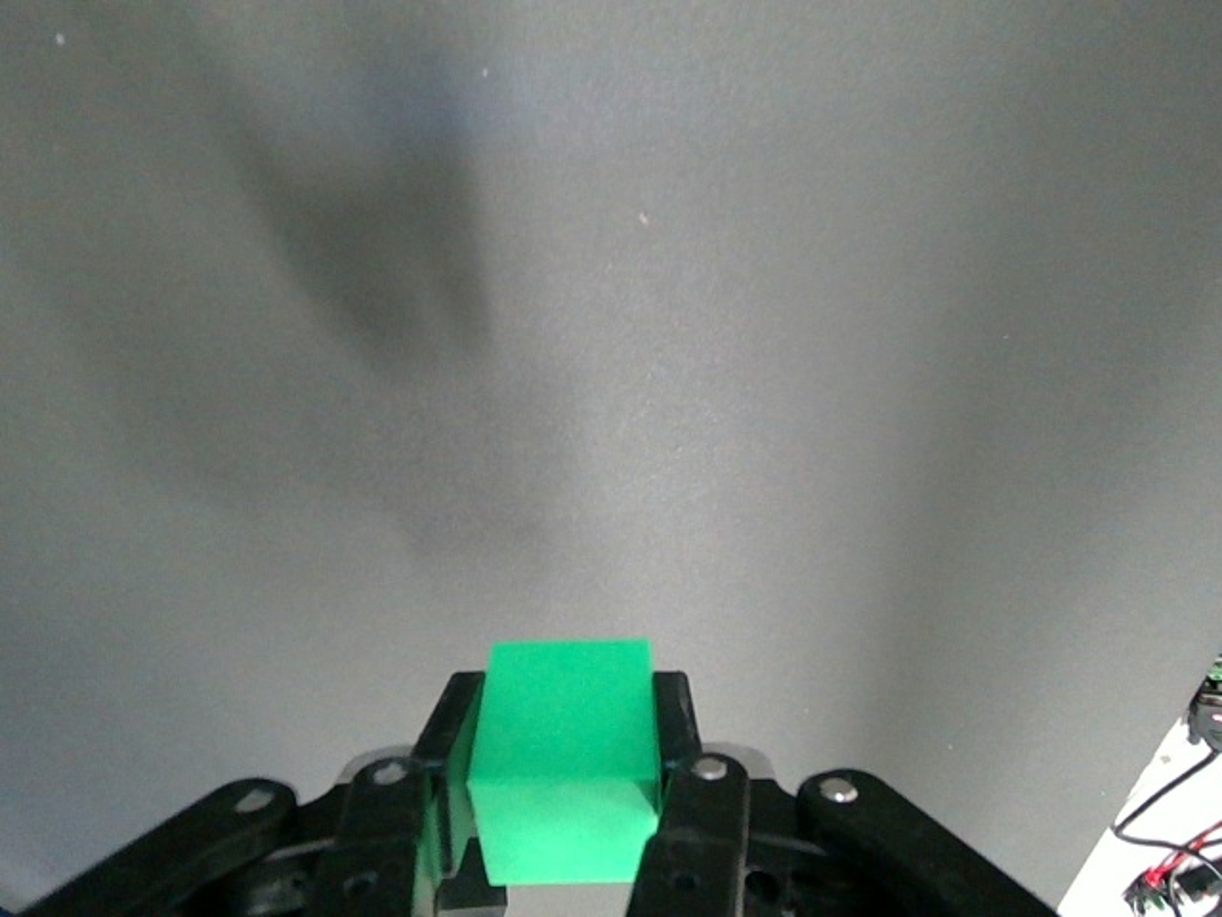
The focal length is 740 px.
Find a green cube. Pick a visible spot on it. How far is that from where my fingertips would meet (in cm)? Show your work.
Where the fingertips would meet: at (570, 746), depth ≈ 16.4 cm
Green cube: at (566, 782), depth ≈ 13.1 cm
Ahead = object depth - fingertip depth = 13.1 - 16.4 = -3.3 cm
Right of the fingertips ≈ 0.1 cm
Down from the fingertips ≈ -0.6 cm
Total distance = √(ahead² + right² + down²) = √((-3.3)² + 0.1² + (-0.6)²) = 3.4 cm
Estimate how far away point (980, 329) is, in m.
0.246
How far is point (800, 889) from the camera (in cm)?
10.6
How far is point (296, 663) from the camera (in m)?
0.282
